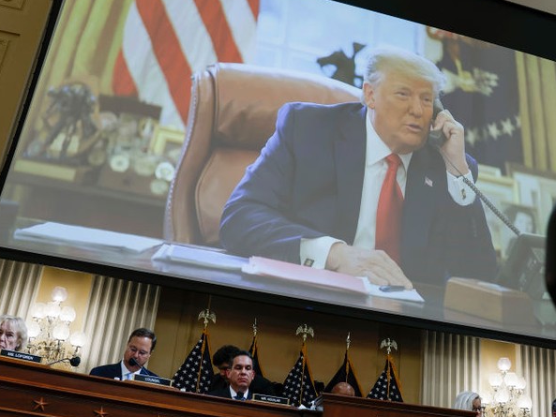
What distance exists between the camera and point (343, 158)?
6.75 metres

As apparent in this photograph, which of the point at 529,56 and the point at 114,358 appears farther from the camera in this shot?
the point at 529,56

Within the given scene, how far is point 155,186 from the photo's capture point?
6282 mm

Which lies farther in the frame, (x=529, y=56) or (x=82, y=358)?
(x=529, y=56)

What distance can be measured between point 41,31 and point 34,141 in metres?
1.65

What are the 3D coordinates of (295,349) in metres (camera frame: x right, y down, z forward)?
(0.16, 1.23, 6.64)

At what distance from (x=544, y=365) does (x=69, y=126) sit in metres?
4.80

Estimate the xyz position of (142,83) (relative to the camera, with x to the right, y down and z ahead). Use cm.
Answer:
(-115, -106, 664)

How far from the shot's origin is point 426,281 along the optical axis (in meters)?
6.44

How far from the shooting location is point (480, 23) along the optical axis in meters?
7.85

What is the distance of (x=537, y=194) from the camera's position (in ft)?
23.6

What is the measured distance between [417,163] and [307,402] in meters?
2.34

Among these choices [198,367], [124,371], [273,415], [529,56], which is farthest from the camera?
[529,56]

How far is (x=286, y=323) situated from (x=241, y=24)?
2.74 meters

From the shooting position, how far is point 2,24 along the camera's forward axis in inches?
290

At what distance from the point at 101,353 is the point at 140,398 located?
8.57ft

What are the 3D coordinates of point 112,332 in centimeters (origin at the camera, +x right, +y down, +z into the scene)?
(-134, 100, 633)

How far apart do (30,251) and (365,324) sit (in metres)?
2.91

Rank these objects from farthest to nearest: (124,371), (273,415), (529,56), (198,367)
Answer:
(529,56) > (198,367) > (124,371) > (273,415)

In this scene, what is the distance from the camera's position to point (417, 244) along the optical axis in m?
6.57

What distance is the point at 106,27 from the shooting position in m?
6.80

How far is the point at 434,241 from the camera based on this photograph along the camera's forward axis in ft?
21.7

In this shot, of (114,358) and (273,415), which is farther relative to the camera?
(114,358)
